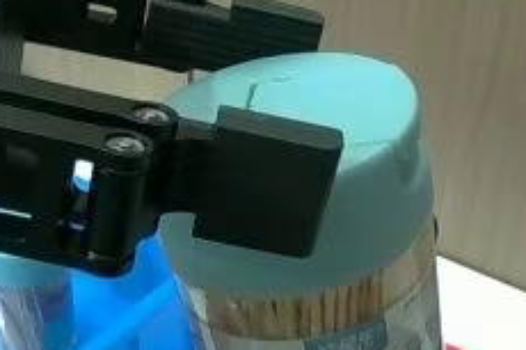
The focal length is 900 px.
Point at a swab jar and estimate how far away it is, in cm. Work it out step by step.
Pixel: (323, 323)
Opposite edges: (191, 304), (438, 284)
Size in pixels = sqrt((438 - 191)**2 + (304 - 284)**2) = 248 px
Actual size ~ 4.4 cm
Depth = focal length * actual size / size in pixels = 900 * 4.4 / 248 = 16.0 cm
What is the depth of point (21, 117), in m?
0.13
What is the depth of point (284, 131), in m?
0.14
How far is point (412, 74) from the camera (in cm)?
58.6
